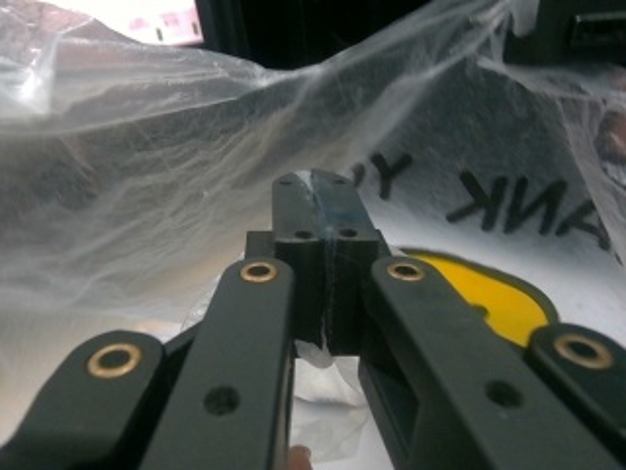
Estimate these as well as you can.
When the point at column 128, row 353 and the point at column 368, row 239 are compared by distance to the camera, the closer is the point at column 128, row 353.
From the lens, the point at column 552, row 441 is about 0.05 m away.
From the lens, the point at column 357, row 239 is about 0.09 m away.
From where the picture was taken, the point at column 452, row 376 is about 0.06 m away.
